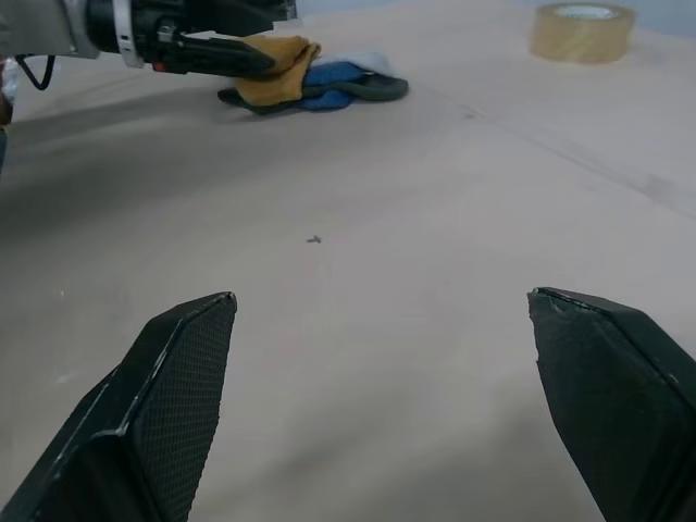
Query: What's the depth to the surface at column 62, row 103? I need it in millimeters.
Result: 444 millimeters.
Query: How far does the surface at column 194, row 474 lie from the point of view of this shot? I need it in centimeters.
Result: 7.4 centimeters.
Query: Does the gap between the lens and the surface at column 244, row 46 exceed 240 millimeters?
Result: Yes.
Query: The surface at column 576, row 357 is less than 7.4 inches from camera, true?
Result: Yes.
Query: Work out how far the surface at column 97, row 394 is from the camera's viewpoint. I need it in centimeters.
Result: 6.2 centimeters.
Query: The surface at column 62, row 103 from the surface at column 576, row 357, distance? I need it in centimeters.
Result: 53.0 centimeters.
